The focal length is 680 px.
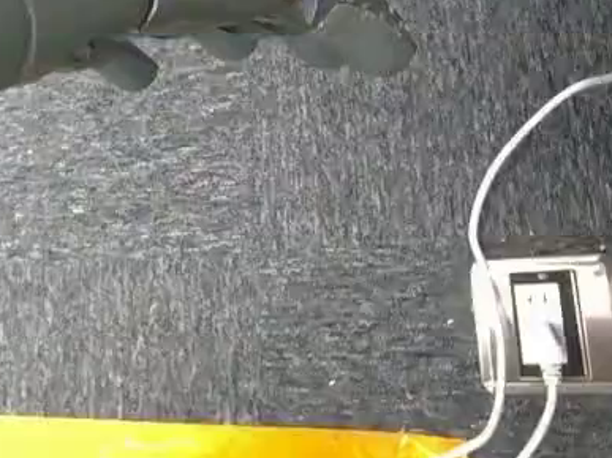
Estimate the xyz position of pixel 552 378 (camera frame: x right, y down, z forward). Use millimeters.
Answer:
(151, 92, 448)

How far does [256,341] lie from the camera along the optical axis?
0.512m

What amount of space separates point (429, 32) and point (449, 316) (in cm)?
20.9

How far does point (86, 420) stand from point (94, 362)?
46mm

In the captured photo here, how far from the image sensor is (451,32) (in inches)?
19.99

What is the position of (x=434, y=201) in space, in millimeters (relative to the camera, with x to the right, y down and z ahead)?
(89, -20, 497)

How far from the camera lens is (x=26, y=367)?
549 mm

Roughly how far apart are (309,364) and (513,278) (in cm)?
15.4

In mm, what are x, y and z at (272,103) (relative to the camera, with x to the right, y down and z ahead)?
(-27, -99, 530)

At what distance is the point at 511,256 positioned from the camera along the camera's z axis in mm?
483

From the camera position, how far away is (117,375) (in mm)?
532

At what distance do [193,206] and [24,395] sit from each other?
213mm

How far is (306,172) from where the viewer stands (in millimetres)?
519

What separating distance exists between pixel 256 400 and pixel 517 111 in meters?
0.280

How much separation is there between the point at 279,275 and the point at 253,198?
0.206ft

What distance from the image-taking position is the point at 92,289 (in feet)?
1.786

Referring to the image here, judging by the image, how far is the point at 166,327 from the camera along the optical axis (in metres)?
0.528

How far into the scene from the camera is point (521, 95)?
19.39 inches
